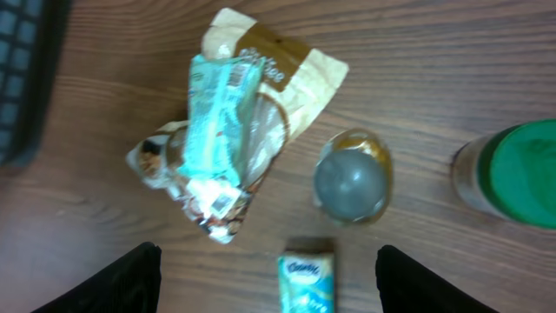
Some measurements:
- Which edge of the green lid, right or left as the camera sees it, should a person grab to hold it at the end farthest from the gripper?
[1] left [2] right
- [2]
- Should a stitched panorama frame go on the right or left edge to reveal more space on the side of the gripper opposite the green lid?
[1] left [2] right
- [1]
